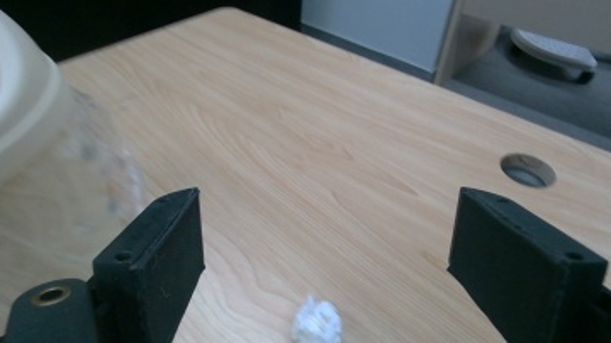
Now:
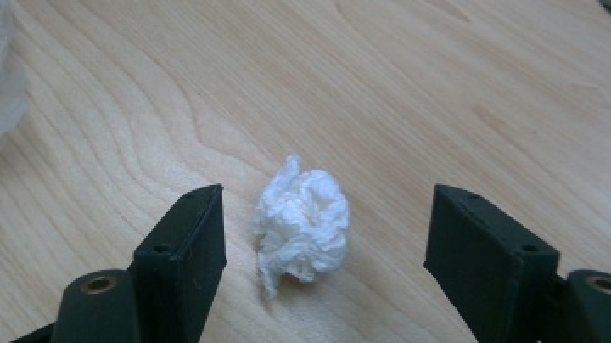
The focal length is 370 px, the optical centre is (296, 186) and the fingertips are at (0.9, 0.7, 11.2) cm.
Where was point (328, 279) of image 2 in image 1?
out of view
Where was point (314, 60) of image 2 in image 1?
[321, 231]
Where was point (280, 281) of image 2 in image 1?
out of view
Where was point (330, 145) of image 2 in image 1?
[333, 284]
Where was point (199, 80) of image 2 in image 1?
[256, 250]
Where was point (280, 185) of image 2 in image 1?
[305, 311]
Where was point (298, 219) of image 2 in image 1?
[315, 329]
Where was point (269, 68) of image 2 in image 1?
[294, 239]
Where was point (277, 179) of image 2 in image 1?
[302, 307]
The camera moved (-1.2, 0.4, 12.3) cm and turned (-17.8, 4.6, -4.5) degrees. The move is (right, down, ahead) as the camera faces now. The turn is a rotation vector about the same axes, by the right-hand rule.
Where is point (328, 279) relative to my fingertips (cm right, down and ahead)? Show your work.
In image 1: out of view, so can't triangulate
Depth ≈ 13.1 cm
Right of the camera = (x - centre x) · depth / focal length = (328 - 296) · 13.1 / 370 = 1.1 cm
Down from the camera = (y - centre y) · depth / focal length = (279 - 186) · 13.1 / 370 = 3.3 cm
From the fingertips = (right, down, depth) - fingertips = (1.1, 3.3, 13.1) - (0.9, 0.7, 11.2) = (0.2, 2.6, 1.9) cm
Between the fingers? no
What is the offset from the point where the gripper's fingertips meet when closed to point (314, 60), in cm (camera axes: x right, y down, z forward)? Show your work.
In image 1: (321, 231)
Lens distortion: small
With the camera's turn undone = (321, 231) rotated by (17.8, -4.6, 4.5) degrees = (292, 116)
Parallax in y = 116 - 60 = 56 px
Pixels from centre = 116 - 186 = -70 px
Depth = (focal length · move down - pixels from centre · move ahead) / parallax = (370 · 0.4 - (-70) · 12.3) / 56 = (148 - (-861)) / 56 = 1009 / 56 = 18.0 cm
Right of the camera = (x - centre x) · depth / focal length = (314 - 296) · 18.0 / 370 = 0.9 cm
Down from the camera = (y - centre y) · depth / focal length = (60 - 186) · 18.0 / 370 = -6.1 cm
From the fingertips = (right, down, depth) - fingertips = (0.9, -6.1, 18.0) - (0.9, 0.7, 11.2) = (0.0, -6.8, 6.8) cm
Between the fingers? no
